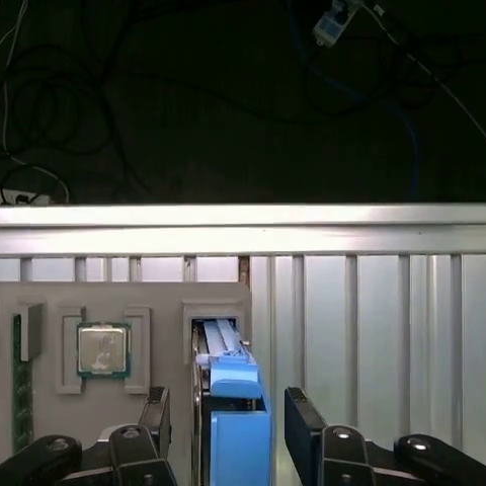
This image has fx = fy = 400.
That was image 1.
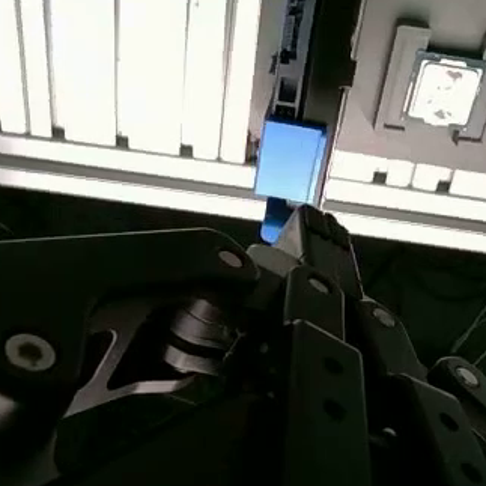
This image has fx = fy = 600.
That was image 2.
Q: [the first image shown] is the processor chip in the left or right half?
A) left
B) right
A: A
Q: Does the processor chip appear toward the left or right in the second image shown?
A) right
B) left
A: A
